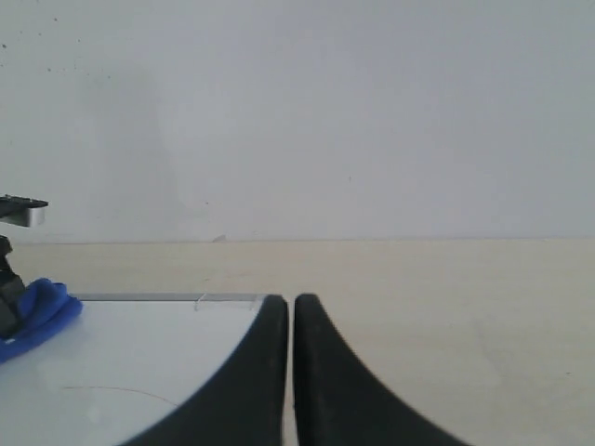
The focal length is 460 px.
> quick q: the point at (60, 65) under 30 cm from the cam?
No.
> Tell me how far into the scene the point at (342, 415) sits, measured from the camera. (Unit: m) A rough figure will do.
Looks like 0.07 m.
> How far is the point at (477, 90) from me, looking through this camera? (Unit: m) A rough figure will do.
The point at (477, 90) sits about 0.60 m away.
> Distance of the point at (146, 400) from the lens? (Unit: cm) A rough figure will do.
About 40 cm.
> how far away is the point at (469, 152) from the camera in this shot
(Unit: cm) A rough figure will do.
Around 63 cm.
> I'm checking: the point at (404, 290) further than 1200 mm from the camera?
No.
